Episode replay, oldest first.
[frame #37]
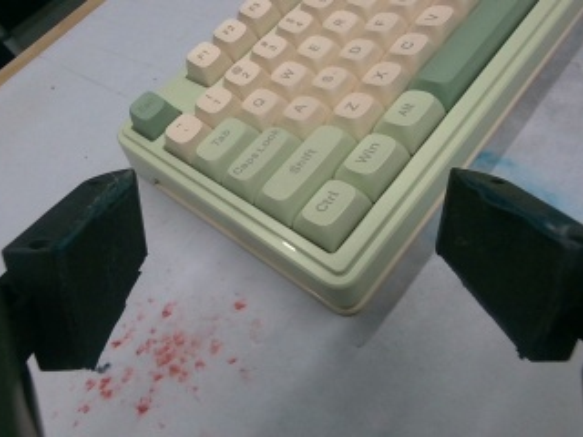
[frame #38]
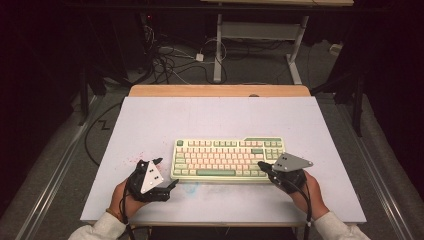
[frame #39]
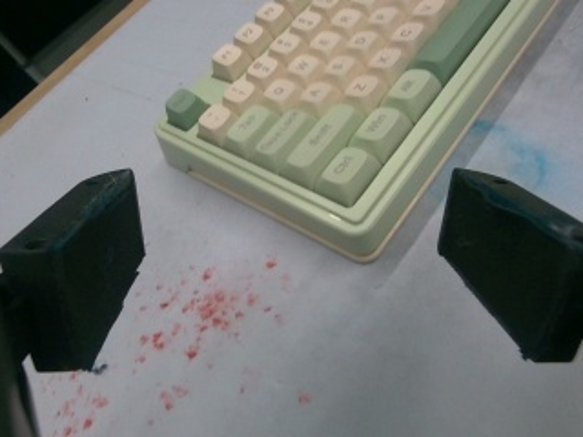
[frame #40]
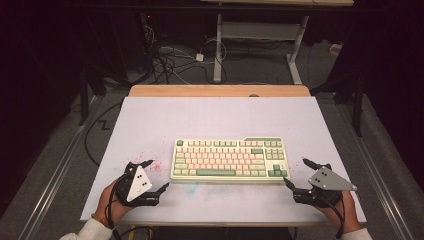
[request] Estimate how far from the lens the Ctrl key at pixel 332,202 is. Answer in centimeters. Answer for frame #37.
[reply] The depth is 13.1cm.
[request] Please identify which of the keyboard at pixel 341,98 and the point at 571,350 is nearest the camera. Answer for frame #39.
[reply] Pretty sure it's the point at 571,350.
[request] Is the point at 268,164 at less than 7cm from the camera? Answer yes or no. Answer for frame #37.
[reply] no
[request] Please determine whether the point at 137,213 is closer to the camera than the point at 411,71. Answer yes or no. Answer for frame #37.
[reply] yes
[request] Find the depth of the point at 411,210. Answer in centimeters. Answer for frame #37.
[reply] I'd say 13.3cm.
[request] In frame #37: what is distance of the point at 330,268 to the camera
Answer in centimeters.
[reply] Roughly 12.6cm.
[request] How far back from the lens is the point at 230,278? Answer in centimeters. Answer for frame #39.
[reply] Depth: 17.9cm.
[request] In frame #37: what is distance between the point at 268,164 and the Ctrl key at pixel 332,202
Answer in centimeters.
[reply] Looks like 3.1cm.
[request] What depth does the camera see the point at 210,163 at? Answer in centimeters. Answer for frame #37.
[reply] Around 15.5cm.
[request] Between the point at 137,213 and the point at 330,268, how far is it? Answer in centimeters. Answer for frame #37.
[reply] I'd say 6.1cm.
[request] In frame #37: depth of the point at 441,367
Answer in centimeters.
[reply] About 12.2cm from the camera.
